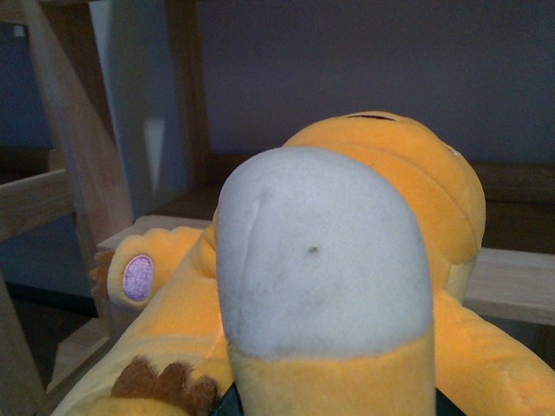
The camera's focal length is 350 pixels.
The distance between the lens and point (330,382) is 6 cm.
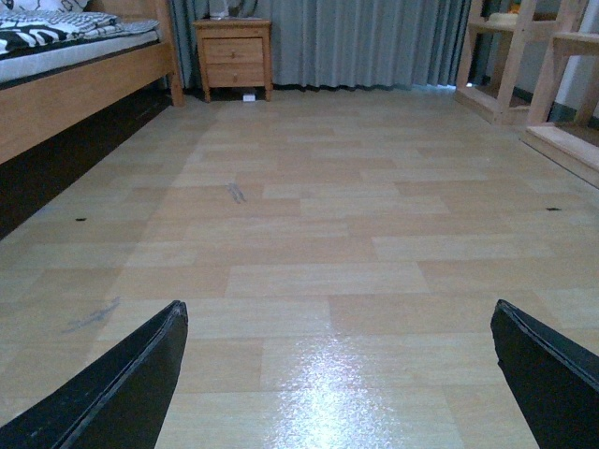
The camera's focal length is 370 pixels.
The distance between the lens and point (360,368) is 70 cm.
